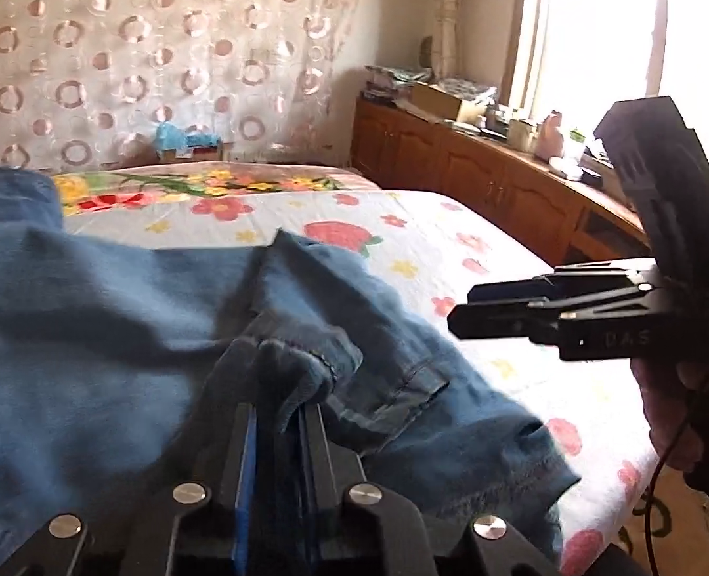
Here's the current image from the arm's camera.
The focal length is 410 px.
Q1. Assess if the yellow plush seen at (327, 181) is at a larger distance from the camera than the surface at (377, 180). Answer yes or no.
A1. Not visible.

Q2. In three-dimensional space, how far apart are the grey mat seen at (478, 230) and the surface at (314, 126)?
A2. Not found.

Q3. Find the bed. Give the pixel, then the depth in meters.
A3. (426, 225), 0.51 m

